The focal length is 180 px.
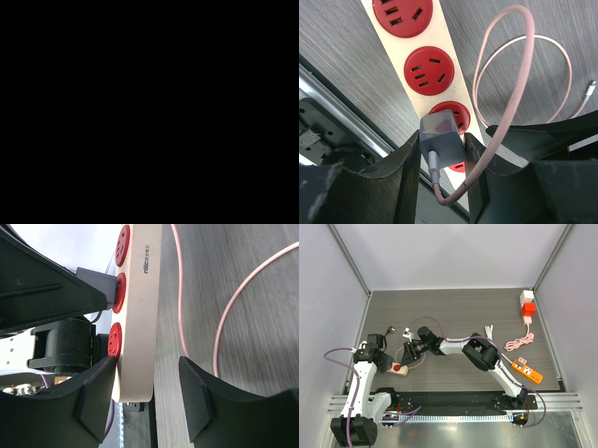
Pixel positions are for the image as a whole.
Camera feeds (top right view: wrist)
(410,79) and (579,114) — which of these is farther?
(579,114)

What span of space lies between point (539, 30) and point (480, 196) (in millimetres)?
211

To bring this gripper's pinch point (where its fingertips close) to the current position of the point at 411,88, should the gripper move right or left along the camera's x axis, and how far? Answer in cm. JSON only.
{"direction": "left", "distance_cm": 2.4}

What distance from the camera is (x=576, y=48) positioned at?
230 mm

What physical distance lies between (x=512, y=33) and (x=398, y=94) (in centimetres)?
15.4

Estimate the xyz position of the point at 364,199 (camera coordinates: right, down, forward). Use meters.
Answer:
(-0.022, 0.022, 0.046)

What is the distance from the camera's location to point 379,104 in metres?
0.231

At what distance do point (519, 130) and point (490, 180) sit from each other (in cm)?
15.8

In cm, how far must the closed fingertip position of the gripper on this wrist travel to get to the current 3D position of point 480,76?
11.3

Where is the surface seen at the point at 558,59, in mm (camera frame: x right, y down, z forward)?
(141, -70, 234)

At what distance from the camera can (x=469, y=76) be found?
0.753ft

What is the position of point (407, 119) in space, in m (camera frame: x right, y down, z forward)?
(-0.056, 0.010, 0.248)

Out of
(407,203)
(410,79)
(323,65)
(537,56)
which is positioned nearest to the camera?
(407,203)

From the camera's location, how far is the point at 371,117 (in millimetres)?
238

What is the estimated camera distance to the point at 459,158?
0.432 feet

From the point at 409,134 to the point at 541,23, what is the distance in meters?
0.216

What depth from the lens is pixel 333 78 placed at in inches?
8.21

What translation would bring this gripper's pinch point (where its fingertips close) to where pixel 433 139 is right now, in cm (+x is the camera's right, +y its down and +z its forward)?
(-0.7, -0.1, -2.6)

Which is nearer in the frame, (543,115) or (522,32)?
(522,32)

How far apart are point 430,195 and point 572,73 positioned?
0.292 metres

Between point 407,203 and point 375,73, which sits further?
point 375,73

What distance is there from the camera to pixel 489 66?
8.91 inches

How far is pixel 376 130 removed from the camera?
260 mm

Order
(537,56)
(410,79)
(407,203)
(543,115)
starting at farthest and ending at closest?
1. (543,115)
2. (537,56)
3. (410,79)
4. (407,203)

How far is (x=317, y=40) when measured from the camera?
189 millimetres

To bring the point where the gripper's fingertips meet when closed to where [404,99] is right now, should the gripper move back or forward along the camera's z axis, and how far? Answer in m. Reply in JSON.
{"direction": "forward", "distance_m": 0.083}

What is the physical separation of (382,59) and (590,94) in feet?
0.954
